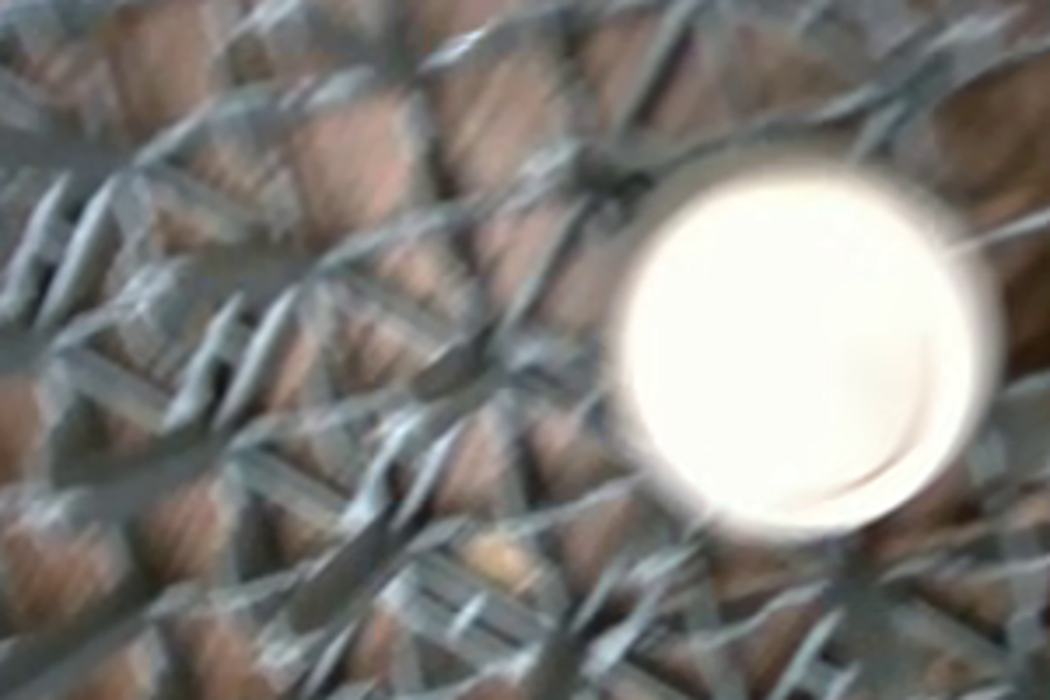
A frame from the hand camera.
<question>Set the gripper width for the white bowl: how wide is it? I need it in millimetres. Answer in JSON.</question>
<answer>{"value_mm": 58}</answer>
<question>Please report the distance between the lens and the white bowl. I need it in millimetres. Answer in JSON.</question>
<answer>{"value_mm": 172}</answer>
